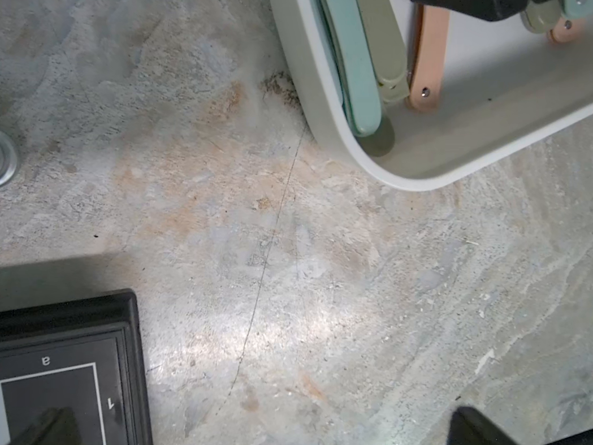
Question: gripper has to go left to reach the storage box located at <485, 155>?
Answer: No.

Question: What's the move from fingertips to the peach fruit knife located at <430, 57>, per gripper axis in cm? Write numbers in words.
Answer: Right by eleven centimetres, then up by six centimetres, then forward by nineteen centimetres.

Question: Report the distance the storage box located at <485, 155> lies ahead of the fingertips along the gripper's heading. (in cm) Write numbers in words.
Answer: Twelve centimetres.

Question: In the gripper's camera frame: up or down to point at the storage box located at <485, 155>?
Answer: Up.

